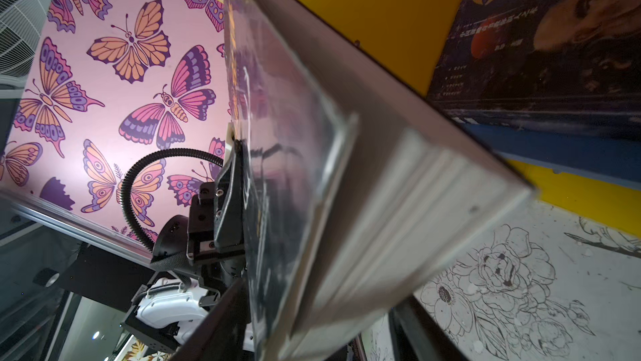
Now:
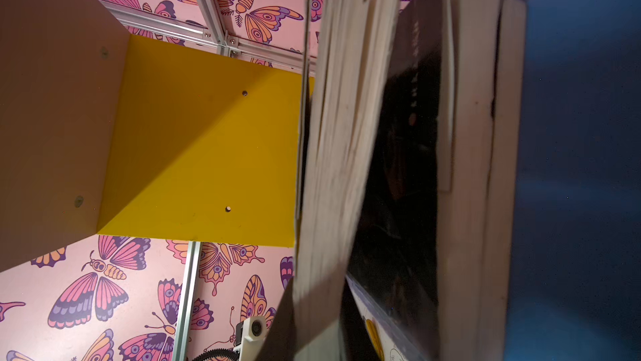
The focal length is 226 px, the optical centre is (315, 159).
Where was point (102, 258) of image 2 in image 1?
[172, 95]
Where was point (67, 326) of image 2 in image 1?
[132, 140]
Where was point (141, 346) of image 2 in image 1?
[185, 185]
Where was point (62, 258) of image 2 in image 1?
[140, 79]
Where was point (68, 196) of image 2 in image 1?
out of view
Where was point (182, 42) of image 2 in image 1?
out of view
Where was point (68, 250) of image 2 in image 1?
[146, 74]
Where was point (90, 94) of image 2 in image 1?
out of view
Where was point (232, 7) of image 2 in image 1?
out of view
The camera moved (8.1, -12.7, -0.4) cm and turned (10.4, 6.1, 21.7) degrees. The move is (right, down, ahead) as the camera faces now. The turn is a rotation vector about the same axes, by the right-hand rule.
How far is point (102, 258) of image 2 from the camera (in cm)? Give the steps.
In image 1: (172, 95)
Lens distortion: small, but non-square pixels can throw off triangulation
Depth by eye ≈ 57.8 cm
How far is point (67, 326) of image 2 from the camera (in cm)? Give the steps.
In image 1: (132, 140)
Lens distortion: small, but non-square pixels can throw off triangulation
Depth by eye ≈ 56.0 cm
